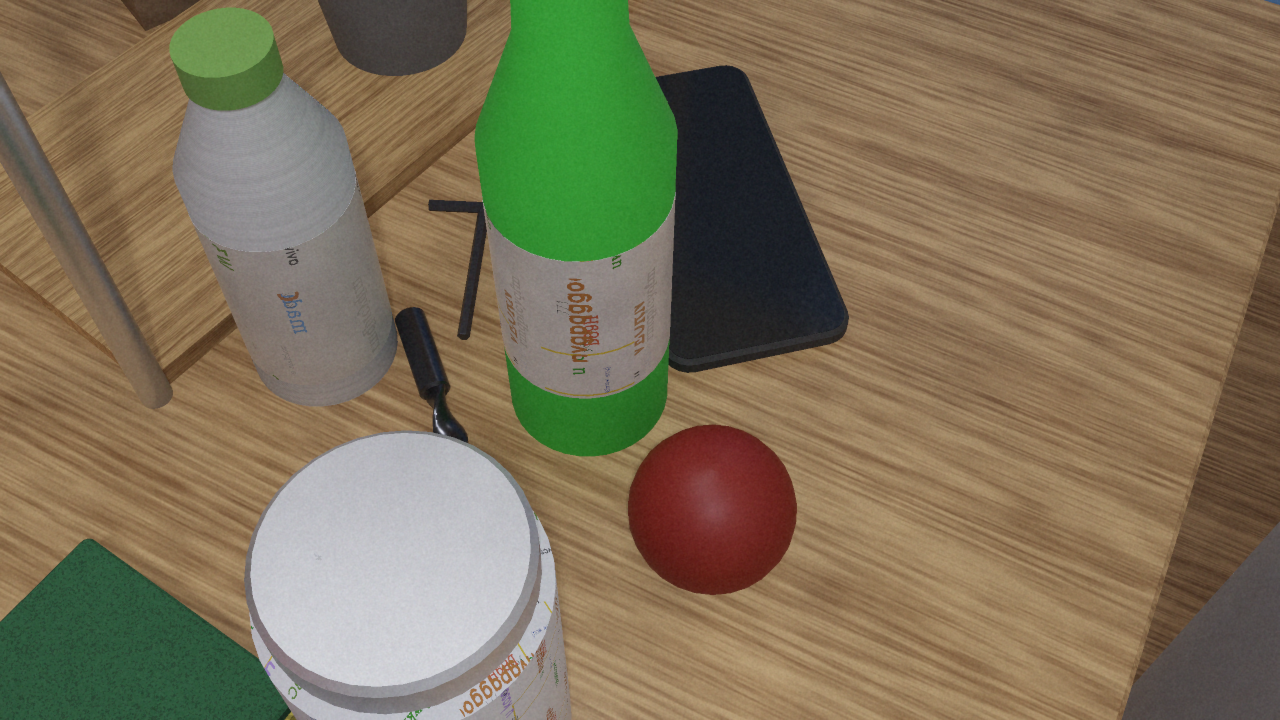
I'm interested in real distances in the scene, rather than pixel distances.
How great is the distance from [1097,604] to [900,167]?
0.209 m

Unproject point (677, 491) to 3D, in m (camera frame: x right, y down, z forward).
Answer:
(0.012, 0.042, 0.409)

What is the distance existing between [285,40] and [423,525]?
0.346m

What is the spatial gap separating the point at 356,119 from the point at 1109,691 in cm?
37.7

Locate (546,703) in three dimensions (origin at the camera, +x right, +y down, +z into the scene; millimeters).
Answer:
(-26, 95, 355)

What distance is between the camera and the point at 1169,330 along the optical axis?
511 millimetres

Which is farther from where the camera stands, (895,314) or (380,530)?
(895,314)

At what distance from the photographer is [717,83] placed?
577 millimetres

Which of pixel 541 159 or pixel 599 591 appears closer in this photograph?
pixel 541 159

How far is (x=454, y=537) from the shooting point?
31.7 cm

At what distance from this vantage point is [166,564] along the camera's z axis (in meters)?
0.452

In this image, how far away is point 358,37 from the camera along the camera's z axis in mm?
557

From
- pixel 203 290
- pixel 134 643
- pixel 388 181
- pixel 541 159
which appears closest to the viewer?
pixel 541 159

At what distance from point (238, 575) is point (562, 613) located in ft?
0.376

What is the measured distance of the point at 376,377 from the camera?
0.492 meters

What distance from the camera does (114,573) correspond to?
40.7cm

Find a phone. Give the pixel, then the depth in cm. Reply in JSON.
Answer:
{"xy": [740, 234], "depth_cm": 52.7}

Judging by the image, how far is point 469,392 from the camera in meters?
0.493
